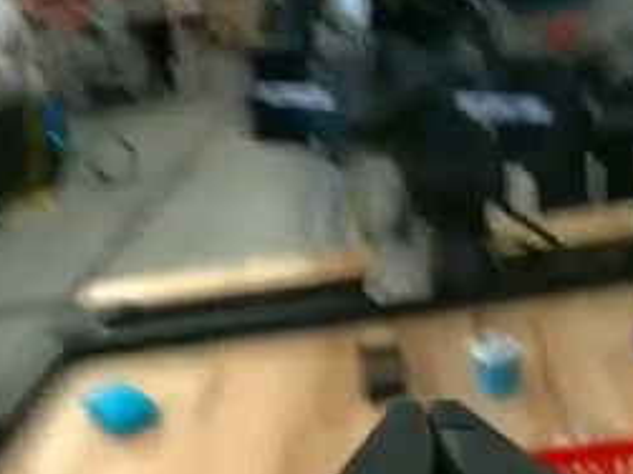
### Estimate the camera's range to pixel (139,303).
Approx. 803mm

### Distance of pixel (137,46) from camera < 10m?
Yes

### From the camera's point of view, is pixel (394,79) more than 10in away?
Yes

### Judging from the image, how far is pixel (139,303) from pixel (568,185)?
Approx. 530mm

